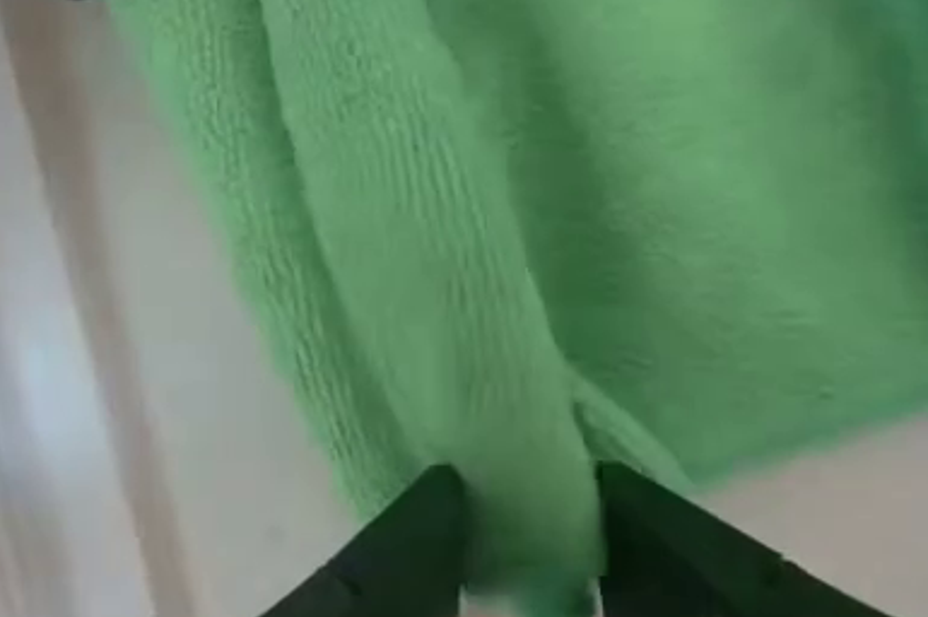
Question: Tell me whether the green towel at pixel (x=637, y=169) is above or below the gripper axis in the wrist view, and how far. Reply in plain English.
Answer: In the wrist view, the vertical jog that puts the tool tip in line with the green towel is 1.6 inches up.

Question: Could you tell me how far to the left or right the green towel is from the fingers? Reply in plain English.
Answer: I need to move sideways to line up with the green towel, and the move is 0.8 inches right.

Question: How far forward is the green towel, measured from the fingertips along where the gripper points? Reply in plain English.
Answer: The forward offset of the green towel from the gripper's fingertips along the tool axis is 1.3 inches.

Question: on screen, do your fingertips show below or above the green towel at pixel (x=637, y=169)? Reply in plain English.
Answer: The fingertips appear below the green towel at pixel (x=637, y=169) in the shot.

